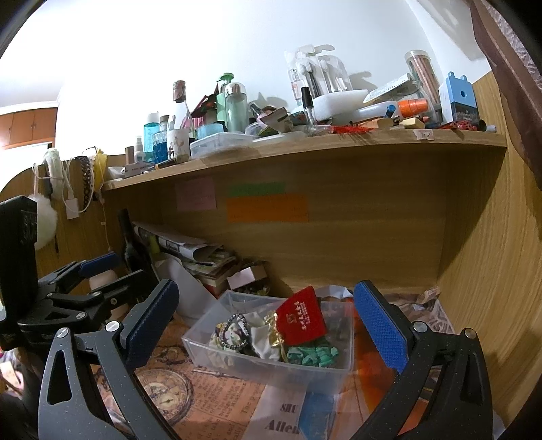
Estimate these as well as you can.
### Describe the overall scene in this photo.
A clear plastic bin holding colourful fabric-like items sits on a patterned surface beneath a wooden shelf. The shelf is crowded with bottles, tools and other odds and ends. Black gripper parts reach in from the bottom and left edges.

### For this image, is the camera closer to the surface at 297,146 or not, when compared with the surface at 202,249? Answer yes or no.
Yes.

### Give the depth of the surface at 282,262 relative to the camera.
0.501 m.

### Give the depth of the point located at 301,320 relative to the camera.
0.272 m.

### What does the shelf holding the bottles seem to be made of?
It seems to be made of wood.

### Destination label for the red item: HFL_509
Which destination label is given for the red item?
HFL_509

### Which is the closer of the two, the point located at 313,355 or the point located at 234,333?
The point located at 313,355.

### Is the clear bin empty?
No, it has items in it.

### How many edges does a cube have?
A cube has twelve edges.

